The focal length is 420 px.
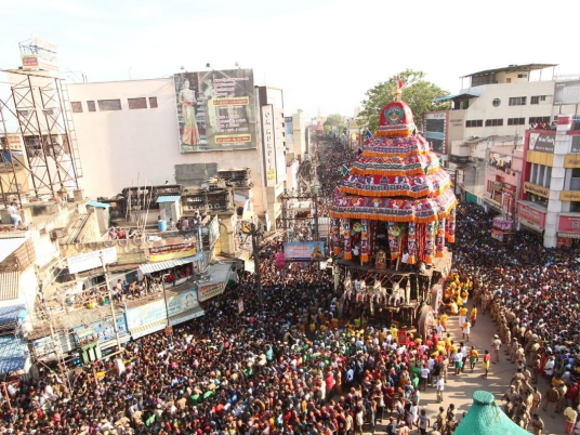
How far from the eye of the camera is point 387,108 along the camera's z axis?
1832 centimetres

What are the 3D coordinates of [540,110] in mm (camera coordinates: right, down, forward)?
(24281, -10339, 41736)

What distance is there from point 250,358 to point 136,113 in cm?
3154

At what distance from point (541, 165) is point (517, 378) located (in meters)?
17.9

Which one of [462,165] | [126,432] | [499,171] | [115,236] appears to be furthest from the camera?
[462,165]

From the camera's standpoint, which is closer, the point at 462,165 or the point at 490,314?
the point at 490,314

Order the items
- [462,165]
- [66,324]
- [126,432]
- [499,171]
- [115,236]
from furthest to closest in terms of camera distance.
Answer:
[462,165] > [499,171] > [115,236] > [66,324] > [126,432]

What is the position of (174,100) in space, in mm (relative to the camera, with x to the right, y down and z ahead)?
(-10502, -10681, 38403)

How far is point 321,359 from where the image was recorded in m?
13.6

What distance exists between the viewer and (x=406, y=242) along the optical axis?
17925mm

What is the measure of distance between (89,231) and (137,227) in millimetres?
2488

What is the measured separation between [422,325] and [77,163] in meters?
35.9

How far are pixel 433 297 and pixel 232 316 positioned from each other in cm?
849

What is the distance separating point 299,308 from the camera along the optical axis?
18231 mm

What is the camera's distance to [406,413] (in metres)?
11.6

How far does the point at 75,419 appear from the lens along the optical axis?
38.1ft

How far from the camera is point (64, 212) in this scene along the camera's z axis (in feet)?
68.9

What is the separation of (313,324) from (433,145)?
120 feet

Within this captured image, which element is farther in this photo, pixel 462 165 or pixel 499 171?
pixel 462 165

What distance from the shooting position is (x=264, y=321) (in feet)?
56.3

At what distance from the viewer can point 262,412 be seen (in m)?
11.4

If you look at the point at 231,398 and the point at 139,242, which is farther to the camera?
the point at 139,242

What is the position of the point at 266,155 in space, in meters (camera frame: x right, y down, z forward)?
(-2.20, -5.84, 39.84)
